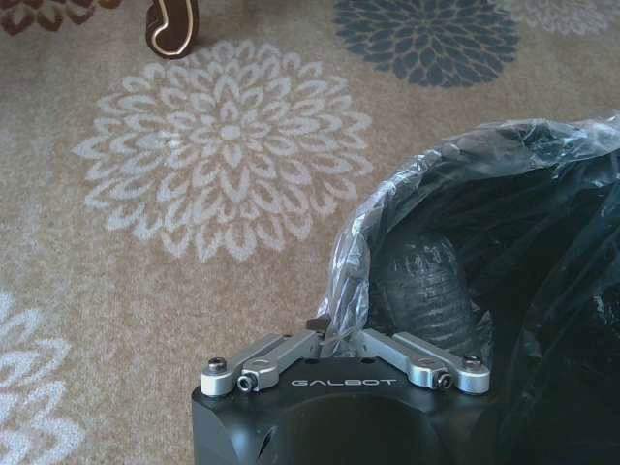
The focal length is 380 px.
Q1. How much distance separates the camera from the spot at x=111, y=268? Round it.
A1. 48 centimetres

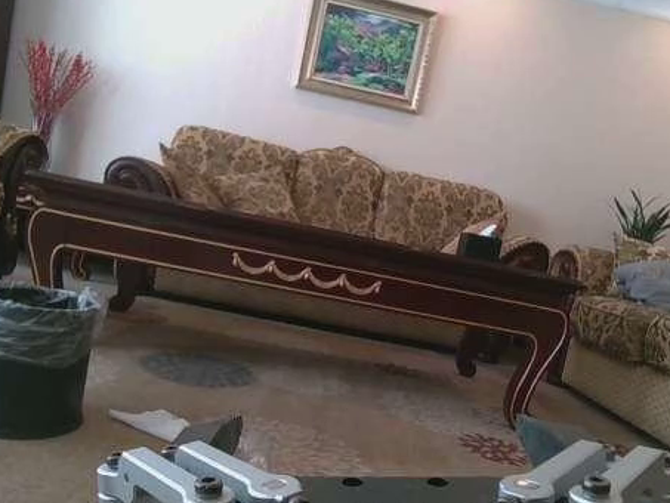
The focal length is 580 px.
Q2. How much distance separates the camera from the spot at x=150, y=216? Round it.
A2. 173 centimetres

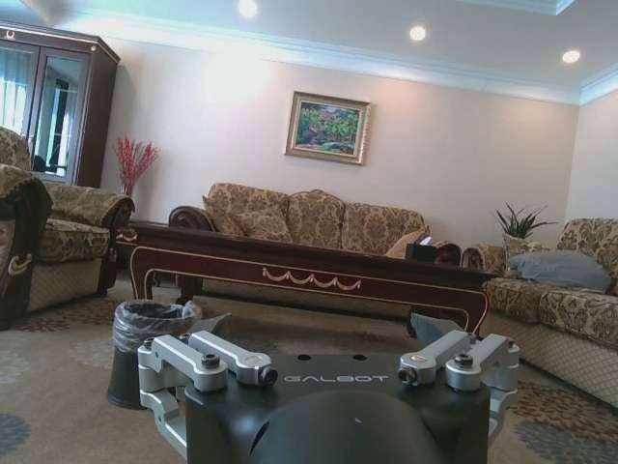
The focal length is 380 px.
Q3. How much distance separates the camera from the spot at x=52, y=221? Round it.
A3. 182 centimetres

